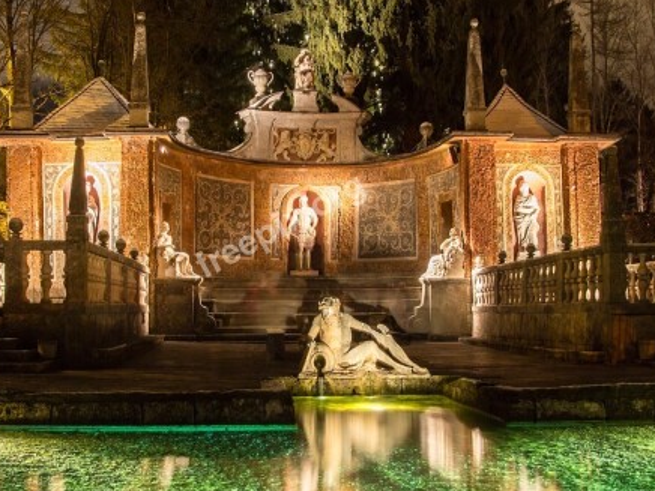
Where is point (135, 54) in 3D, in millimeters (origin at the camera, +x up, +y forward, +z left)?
(4957, 21600, 4984)

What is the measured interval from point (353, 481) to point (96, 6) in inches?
1332

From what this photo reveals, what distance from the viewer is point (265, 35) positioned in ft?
135

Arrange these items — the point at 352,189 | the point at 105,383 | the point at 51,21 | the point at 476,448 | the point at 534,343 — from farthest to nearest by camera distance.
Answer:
1. the point at 51,21
2. the point at 352,189
3. the point at 534,343
4. the point at 105,383
5. the point at 476,448

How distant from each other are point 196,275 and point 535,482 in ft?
52.8

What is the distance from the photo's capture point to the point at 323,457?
6.17 m

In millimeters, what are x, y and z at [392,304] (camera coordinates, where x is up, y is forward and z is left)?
(-1603, 22587, -1781)

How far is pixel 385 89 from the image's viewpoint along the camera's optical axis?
3205cm

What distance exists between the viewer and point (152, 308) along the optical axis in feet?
64.7

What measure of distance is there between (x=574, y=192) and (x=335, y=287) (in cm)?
715

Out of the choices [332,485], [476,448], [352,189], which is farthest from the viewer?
[352,189]

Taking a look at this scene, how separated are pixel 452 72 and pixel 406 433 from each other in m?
25.4

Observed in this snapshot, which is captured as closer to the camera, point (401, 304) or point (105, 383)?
point (105, 383)

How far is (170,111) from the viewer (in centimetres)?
3647

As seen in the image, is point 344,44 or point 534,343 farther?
point 344,44

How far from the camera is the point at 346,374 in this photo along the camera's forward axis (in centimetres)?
946

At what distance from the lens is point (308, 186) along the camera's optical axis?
2473 centimetres

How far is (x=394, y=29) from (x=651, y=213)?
11.8 metres

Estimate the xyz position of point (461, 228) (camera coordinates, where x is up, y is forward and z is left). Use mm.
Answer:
(428, 21725, -3512)

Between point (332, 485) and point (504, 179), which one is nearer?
point (332, 485)

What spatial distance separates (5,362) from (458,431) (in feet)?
22.8

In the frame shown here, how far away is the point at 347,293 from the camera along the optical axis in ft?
74.8

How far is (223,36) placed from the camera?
3834 centimetres
